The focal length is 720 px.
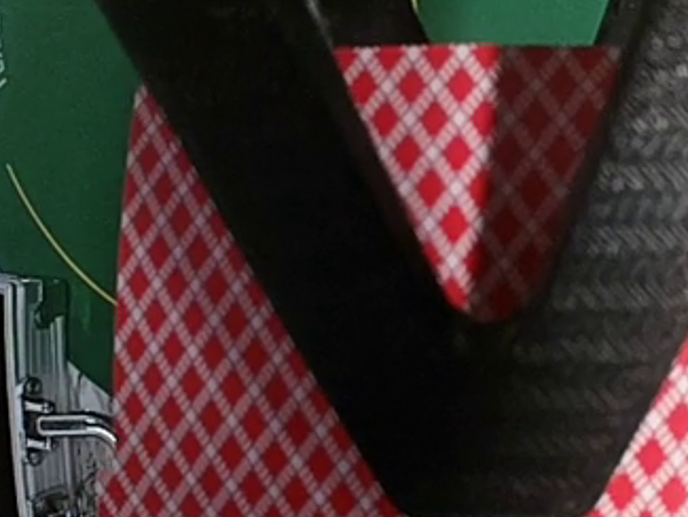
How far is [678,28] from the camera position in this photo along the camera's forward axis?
0.107ft

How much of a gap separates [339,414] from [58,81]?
28.6 centimetres

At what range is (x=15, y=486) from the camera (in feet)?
0.855

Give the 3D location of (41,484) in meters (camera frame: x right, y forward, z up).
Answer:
(-0.128, 0.269, -0.091)

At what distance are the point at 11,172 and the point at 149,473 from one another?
0.288 metres

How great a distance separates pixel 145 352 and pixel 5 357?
0.237 metres

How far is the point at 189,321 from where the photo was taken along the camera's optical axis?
0.056m

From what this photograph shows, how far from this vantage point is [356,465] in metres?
0.051

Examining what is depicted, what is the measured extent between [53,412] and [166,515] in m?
0.232

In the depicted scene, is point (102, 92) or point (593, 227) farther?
point (102, 92)

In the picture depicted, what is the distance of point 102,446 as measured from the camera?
0.927 feet

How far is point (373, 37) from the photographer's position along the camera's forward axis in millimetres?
82

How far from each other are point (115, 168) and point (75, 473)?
131 mm

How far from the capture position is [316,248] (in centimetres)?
4.3

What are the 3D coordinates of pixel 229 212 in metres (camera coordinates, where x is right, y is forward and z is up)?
(-0.007, 0.044, 0.003)

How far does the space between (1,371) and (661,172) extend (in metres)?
0.277

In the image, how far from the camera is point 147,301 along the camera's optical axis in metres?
0.057

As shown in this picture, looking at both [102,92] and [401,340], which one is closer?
[401,340]

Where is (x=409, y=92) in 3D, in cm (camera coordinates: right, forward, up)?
(0.5, 5.2, 1.2)

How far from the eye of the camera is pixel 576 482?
1.76 inches
